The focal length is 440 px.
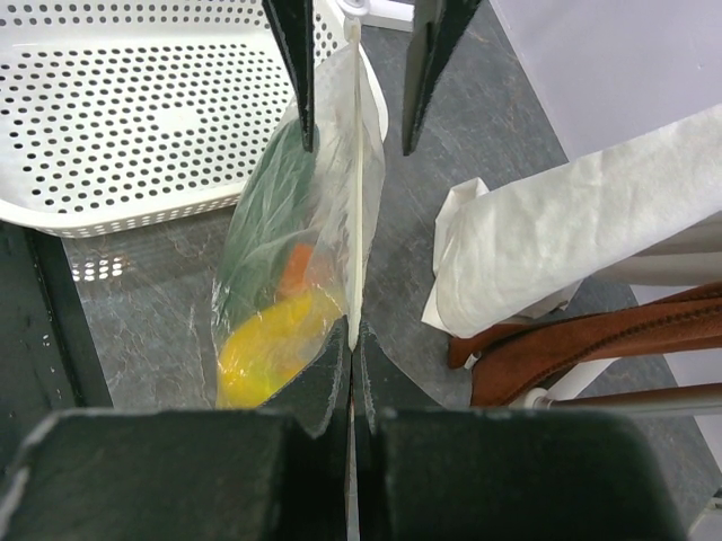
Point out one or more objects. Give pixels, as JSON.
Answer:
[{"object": "zipper", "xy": [360, 192]}]

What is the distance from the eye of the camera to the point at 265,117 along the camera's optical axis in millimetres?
469

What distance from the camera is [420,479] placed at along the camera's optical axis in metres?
0.03

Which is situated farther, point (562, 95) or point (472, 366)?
point (562, 95)

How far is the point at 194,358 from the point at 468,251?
0.24m

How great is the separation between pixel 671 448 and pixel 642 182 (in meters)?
0.60

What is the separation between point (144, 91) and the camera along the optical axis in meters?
0.42

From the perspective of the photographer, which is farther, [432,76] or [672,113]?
[672,113]

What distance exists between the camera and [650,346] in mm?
279

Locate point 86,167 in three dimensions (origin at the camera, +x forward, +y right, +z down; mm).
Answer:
(374, -233, -89)

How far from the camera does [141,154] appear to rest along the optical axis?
0.40 m

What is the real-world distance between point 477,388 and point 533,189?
236 millimetres

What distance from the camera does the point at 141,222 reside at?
0.36 m

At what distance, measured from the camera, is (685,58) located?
568 mm

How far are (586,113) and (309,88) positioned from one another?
640 millimetres

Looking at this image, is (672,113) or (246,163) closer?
(246,163)

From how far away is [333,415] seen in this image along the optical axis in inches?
2.96

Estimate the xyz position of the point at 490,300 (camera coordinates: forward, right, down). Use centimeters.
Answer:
(26.0, 7.7, 1.7)
